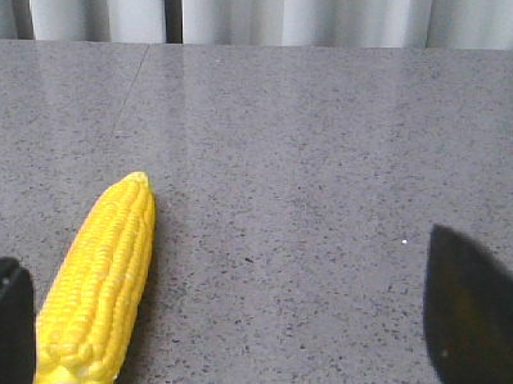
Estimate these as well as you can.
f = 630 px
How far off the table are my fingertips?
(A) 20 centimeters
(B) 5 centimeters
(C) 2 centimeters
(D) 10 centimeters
A
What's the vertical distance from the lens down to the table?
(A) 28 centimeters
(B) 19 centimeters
A
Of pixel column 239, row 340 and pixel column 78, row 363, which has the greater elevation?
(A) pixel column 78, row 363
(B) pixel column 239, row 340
A
